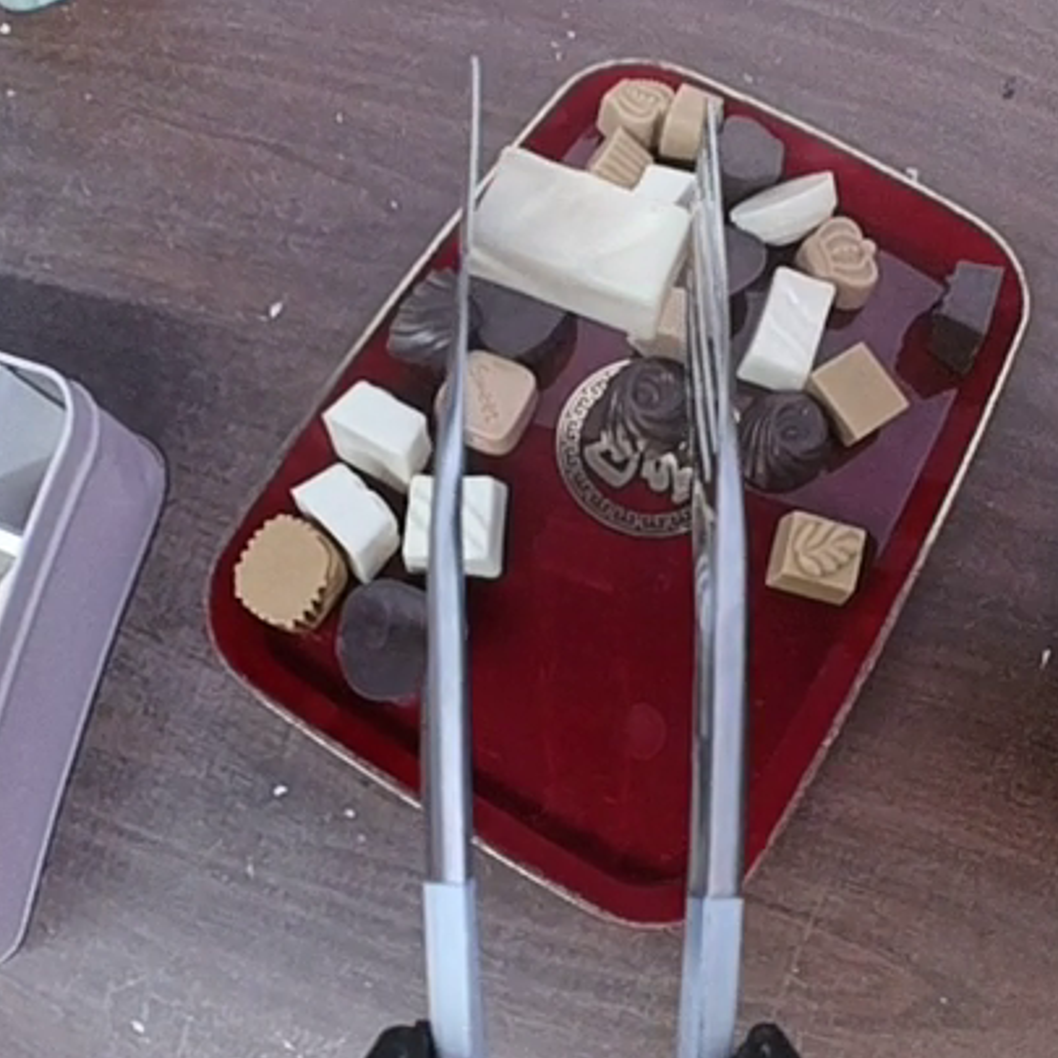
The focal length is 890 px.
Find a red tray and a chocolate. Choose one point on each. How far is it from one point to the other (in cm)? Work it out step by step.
Red tray: pixel (583, 638), depth: about 24.5 cm
Chocolate: pixel (785, 442), depth: about 23.7 cm
Gap across the image: about 7.7 cm
Depth gap = 24.5 - 23.7 = 0.8 cm
Straight-line distance = sqrt(gap across the image^2 + depth gap^2) = sqrt(7.7^2 + 0.8^2) = 7.7 cm
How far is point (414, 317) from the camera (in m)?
0.236
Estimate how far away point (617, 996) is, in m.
0.227
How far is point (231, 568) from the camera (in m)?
0.232
